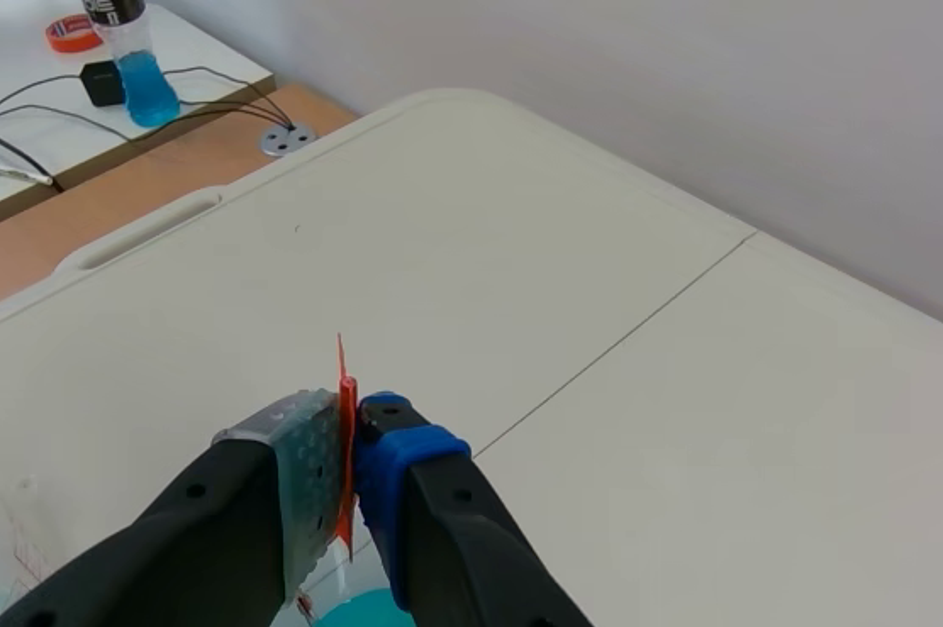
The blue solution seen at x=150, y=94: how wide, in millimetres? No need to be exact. approximately 59 millimetres
